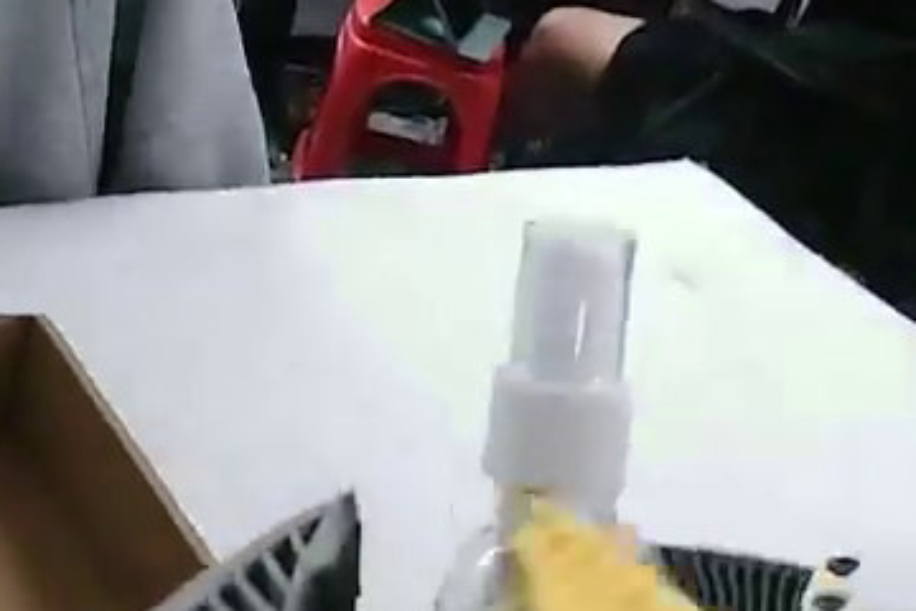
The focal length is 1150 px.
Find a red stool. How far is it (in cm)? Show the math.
Pixel: (405, 108)
Edges: (331, 76), (492, 138)
Size in pixels = sqrt((492 - 331)**2 + (138 - 76)**2) = 173 px
Physical size ~ 26.0 cm
Distance = focal length * physical size / size in pixels = 1150 * 26.0 / 173 = 172.8 cm
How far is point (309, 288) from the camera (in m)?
0.53
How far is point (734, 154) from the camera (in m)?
1.65
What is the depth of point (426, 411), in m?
0.48
